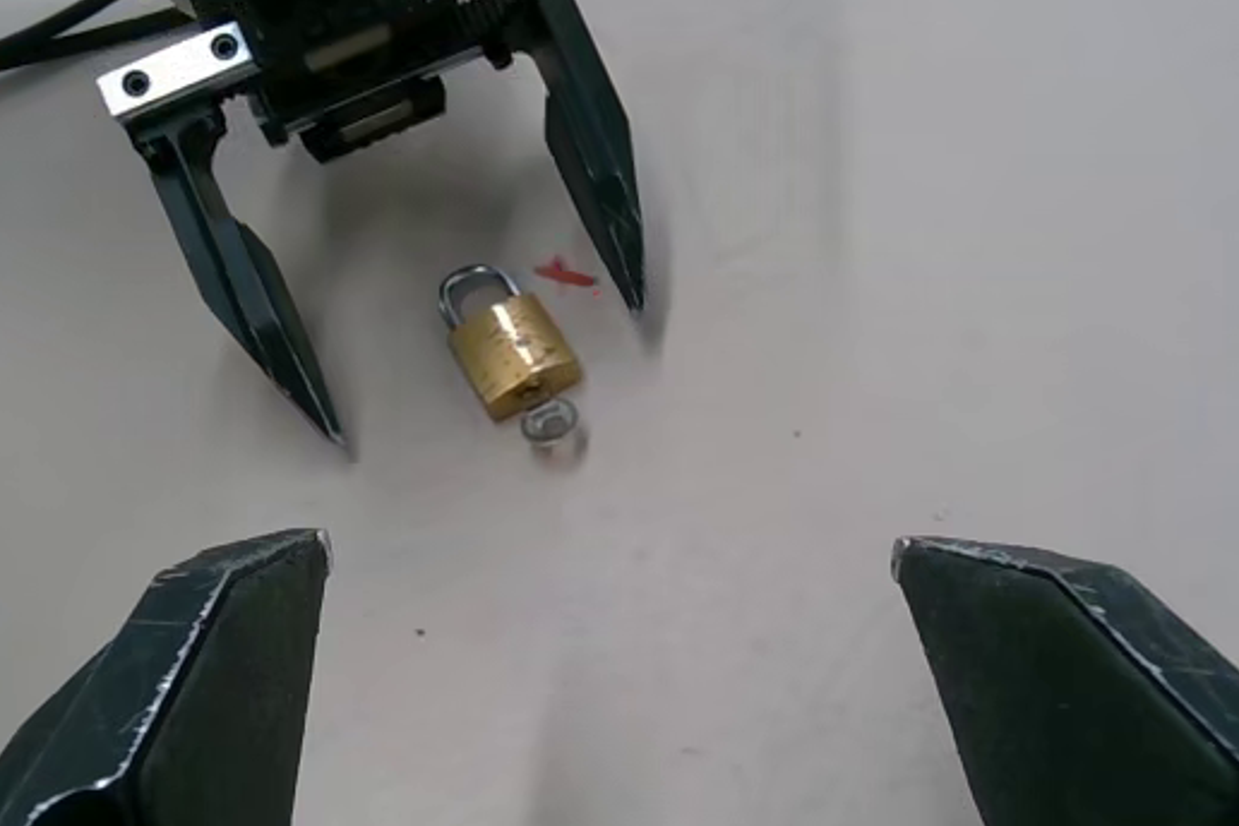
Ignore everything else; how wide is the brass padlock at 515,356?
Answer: 2.2 cm
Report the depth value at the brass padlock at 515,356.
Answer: 20.2 cm
